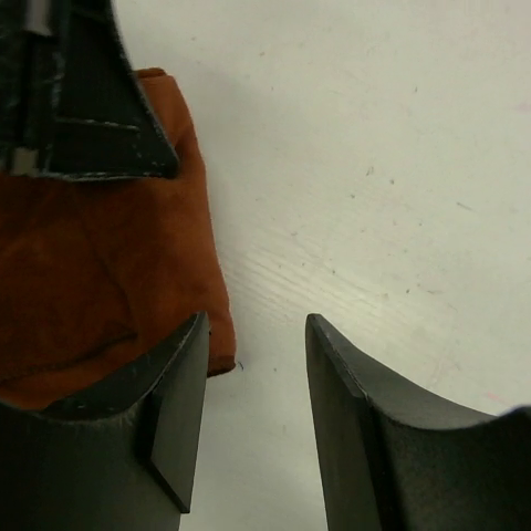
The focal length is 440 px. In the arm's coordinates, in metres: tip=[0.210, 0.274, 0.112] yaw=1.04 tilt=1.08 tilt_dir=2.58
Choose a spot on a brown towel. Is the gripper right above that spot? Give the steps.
Brown towel: at (55, 281)
Spot straight below the gripper: (248, 340)
Offset right in the picture ≈ -0.101 m
Offset up in the picture ≈ 0.029 m
Picture right, in the arm's axes = (cos(yaw), sin(yaw)) = (cos(1.04), sin(1.04)) = (0.506, 0.862)
Picture up, in the arm's axes = (-sin(yaw), cos(yaw)) = (-0.862, 0.506)
Move = offset right * picture right + offset up * picture up = -0.101 * (0.506, 0.862) + 0.029 * (-0.862, 0.506) = (-0.076, -0.072) m
New position = tip + move = (0.210, 0.274) + (-0.076, -0.072) = (0.134, 0.202) m
Distance to move = sqrt((-0.076)^2 + (-0.072)^2) = 0.105 m
Lined up (within 0.02 m)? 0.105 >= 0.02, so no
